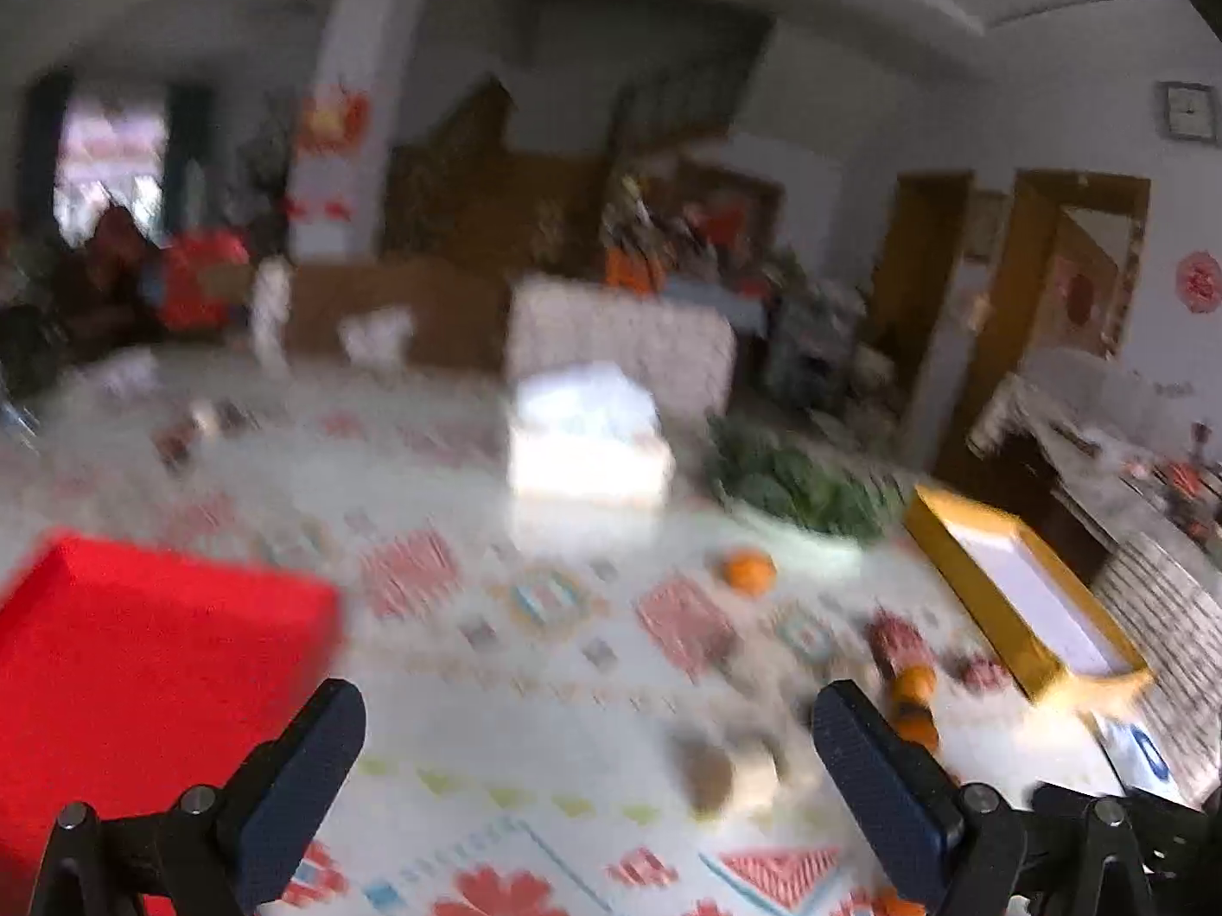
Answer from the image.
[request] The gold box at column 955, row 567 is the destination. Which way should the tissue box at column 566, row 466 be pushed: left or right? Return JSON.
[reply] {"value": "right"}
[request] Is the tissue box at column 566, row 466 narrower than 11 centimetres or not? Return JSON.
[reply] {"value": true}
